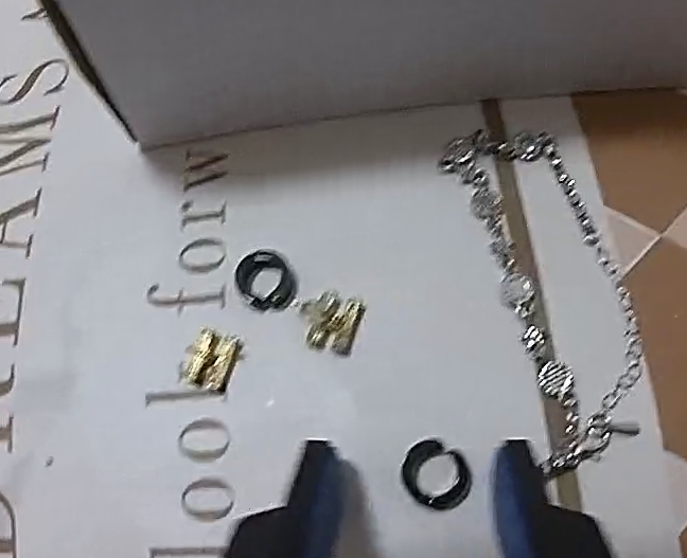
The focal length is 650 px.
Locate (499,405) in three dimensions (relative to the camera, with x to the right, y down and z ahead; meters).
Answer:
(0.032, 0.026, 0.131)

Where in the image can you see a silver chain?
[558, 302]

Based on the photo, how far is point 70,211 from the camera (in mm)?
163

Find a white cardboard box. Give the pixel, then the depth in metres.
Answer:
(409,16), 0.133 metres

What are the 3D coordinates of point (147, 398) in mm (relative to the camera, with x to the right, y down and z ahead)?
(-44, 27, 140)

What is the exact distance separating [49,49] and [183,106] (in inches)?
3.11

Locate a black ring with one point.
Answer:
(436, 479)

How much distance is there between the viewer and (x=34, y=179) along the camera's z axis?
170 millimetres

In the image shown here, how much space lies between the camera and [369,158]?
0.524 feet

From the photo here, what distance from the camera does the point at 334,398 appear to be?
0.446 feet

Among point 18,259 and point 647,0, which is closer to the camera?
point 647,0

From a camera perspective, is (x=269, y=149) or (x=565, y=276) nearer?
(x=565, y=276)

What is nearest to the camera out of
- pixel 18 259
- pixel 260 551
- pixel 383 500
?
pixel 260 551

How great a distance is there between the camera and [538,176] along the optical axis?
0.502 feet

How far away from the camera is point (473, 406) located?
0.433 feet

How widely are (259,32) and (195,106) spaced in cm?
3.0

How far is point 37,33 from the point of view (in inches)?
7.78

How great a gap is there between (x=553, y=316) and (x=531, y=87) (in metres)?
0.062

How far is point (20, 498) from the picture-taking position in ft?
0.436

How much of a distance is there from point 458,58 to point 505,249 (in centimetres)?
4.7
